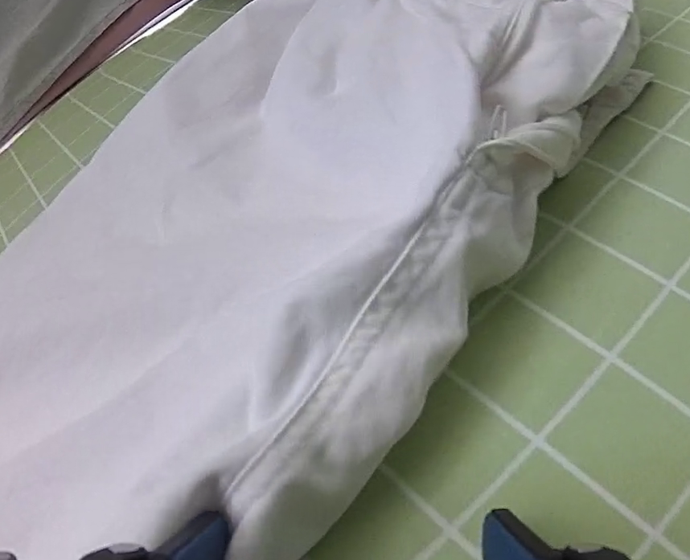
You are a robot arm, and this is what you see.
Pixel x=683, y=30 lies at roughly 29 cm from the camera.
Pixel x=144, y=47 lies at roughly 53 cm from the camera.
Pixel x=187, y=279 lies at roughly 25 cm from the camera.
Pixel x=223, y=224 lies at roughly 27 cm from the camera.
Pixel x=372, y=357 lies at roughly 16 cm from the camera.
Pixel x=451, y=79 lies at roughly 21 cm from the camera.
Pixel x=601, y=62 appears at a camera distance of 21 cm.
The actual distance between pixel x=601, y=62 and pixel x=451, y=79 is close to 6 cm.
